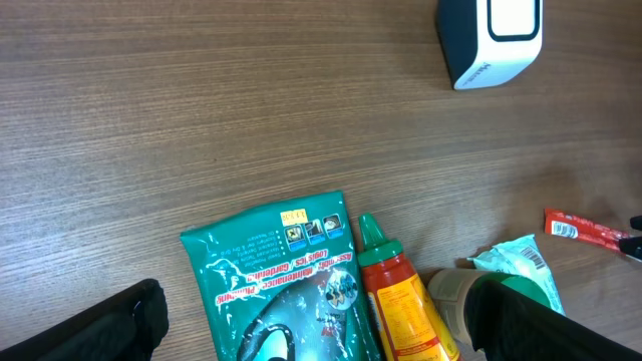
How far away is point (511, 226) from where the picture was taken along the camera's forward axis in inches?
14.29

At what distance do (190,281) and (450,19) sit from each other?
37.0 centimetres

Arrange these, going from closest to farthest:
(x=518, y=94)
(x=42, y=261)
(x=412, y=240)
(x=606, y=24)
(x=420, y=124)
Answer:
(x=42, y=261) < (x=412, y=240) < (x=420, y=124) < (x=518, y=94) < (x=606, y=24)

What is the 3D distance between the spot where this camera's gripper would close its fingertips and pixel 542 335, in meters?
0.06

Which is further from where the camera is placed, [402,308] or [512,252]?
[512,252]

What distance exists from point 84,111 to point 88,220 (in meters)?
0.09

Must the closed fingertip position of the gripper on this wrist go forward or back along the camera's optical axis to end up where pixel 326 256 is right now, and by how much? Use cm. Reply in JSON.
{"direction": "forward", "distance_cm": 18.0}

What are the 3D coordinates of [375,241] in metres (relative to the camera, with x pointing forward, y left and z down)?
(0.285, -0.047, 0.052)

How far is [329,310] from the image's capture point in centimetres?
26.9

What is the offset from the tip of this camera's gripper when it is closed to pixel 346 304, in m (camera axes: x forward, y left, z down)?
(0.179, -0.022, 0.070)

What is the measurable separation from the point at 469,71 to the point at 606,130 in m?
0.26

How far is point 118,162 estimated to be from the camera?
0.860 feet

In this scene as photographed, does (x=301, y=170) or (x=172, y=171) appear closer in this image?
(x=172, y=171)

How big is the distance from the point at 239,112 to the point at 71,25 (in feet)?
0.50

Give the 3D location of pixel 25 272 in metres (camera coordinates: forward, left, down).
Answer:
(0.232, 0.213, 0.065)

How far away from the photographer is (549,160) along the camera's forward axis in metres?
0.40

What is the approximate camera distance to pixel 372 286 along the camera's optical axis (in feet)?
0.90

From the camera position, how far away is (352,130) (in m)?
0.33

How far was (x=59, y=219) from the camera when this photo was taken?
0.24m

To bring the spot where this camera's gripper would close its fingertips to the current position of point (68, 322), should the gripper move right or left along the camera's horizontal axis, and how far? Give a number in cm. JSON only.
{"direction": "left", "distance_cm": 5.1}

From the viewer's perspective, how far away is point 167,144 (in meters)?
0.28

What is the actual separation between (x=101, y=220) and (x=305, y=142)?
0.18 meters

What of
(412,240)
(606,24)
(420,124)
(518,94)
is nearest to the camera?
(412,240)

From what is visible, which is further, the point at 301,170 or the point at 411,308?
the point at 301,170

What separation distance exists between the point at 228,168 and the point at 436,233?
21.6cm

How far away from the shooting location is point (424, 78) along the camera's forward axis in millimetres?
365

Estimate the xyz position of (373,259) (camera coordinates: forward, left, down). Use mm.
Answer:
(276, -44, 66)
